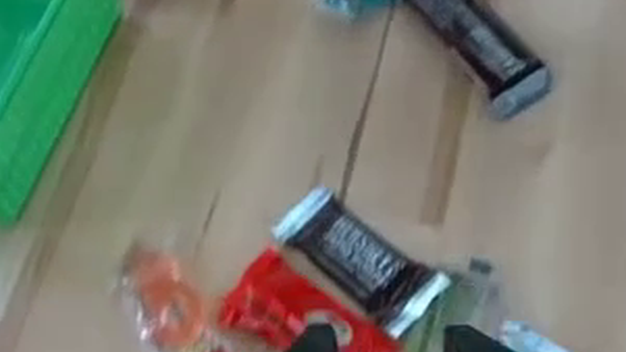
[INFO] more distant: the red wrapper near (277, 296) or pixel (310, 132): pixel (310, 132)
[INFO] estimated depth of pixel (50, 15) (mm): 280
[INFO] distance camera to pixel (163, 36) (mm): 342
